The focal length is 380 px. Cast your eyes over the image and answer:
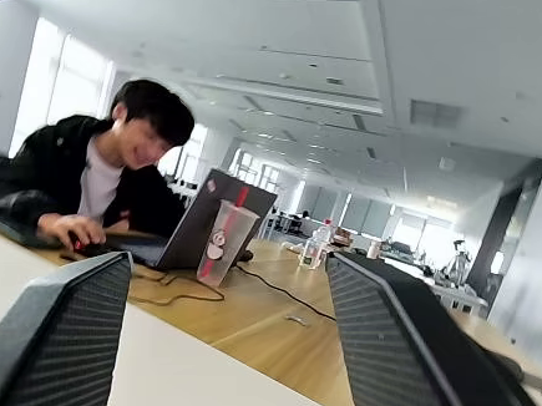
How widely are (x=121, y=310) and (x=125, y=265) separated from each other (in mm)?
12

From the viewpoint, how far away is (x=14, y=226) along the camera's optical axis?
58.1cm

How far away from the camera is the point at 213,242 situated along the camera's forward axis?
76.9 cm

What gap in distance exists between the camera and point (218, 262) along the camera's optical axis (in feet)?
2.493

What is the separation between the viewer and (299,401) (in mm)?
389

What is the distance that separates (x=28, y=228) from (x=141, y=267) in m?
0.200

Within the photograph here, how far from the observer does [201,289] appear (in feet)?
2.194

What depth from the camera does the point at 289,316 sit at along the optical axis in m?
0.701

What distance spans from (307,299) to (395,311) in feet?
2.809

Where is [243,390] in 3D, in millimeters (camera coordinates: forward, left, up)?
(363, 27, -188)

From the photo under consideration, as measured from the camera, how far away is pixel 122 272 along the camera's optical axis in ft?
0.306

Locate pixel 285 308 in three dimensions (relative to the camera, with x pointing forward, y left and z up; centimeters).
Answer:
(75.6, -3.0, -21.4)

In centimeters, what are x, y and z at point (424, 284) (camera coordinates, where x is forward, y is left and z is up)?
(7.2, -2.8, -1.5)

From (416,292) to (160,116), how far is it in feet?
2.788

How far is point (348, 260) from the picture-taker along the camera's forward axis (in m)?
0.085

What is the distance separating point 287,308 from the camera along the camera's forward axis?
2.482 feet
